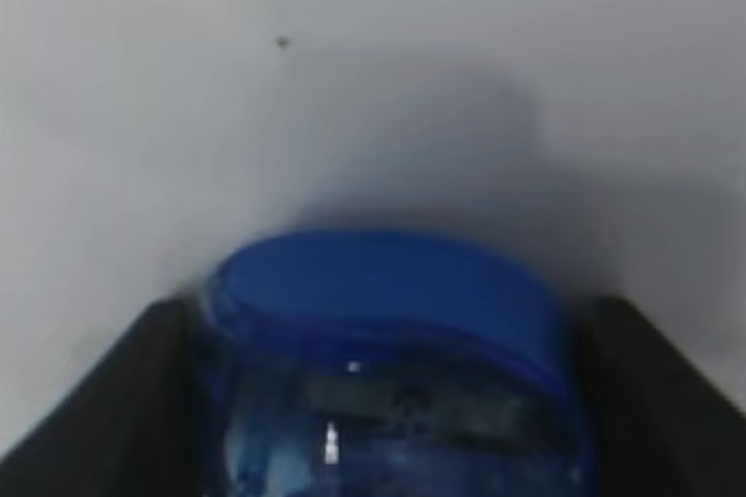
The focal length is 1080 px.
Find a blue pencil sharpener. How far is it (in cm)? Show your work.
Location: (395, 418)
Opposite edges: (201, 424), (579, 407)
Size in pixels = √((579 − 201)² + (424 − 407)²) = 378 px
Physical size ≈ 3.7 cm
Depth = focal length × physical size ÷ size in pixels = 1080 × 3.7 ÷ 378 = 10.6 cm
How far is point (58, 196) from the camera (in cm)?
11.5
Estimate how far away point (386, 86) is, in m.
0.108
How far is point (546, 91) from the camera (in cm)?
10.8
